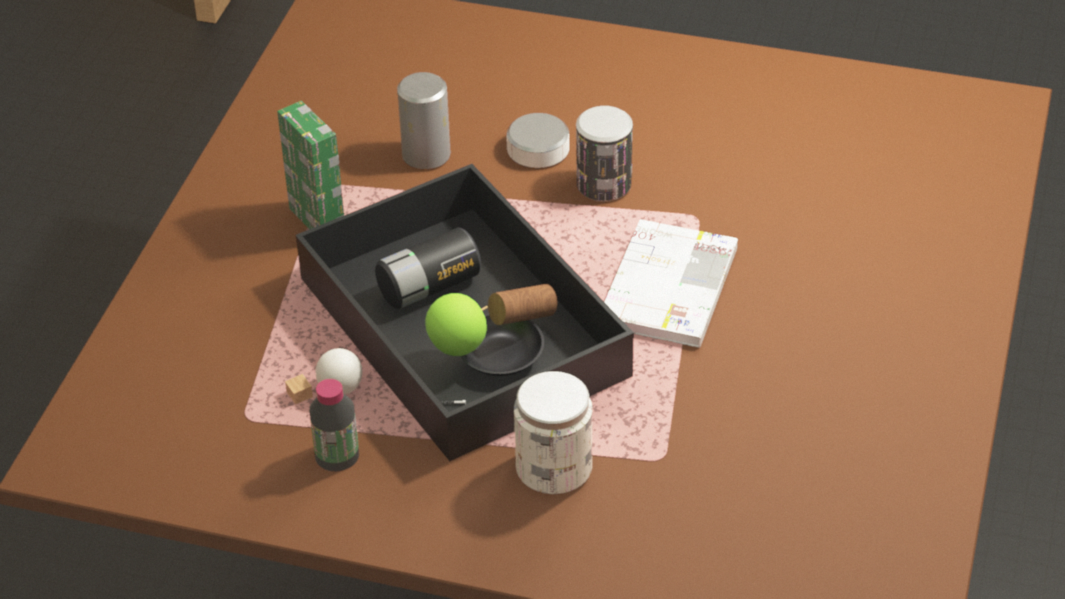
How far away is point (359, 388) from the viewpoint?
2.633 meters

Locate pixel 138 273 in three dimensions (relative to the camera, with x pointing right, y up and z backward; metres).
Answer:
(-0.510, 0.034, -2.794)

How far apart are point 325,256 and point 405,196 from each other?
0.129 m

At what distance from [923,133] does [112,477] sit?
1205 millimetres

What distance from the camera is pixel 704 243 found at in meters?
2.787

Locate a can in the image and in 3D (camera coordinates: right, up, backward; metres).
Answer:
[428,268], at (-0.131, 0.039, -2.701)

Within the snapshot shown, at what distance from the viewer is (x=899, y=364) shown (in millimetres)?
2647

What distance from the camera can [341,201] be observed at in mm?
2805

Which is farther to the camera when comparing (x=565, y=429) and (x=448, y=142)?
(x=448, y=142)

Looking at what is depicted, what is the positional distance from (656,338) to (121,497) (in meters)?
0.683

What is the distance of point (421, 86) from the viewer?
9.421 ft

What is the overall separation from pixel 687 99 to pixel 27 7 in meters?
1.763

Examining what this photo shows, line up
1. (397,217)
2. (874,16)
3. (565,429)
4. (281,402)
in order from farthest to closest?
(874,16), (397,217), (281,402), (565,429)

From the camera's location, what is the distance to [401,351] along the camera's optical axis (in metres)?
2.674

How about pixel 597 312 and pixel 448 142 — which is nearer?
pixel 597 312

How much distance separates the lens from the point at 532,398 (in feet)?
8.019

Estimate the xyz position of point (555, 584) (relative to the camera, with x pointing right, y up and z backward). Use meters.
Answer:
(0.026, -0.318, -2.405)

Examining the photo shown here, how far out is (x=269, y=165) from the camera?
9.677 feet
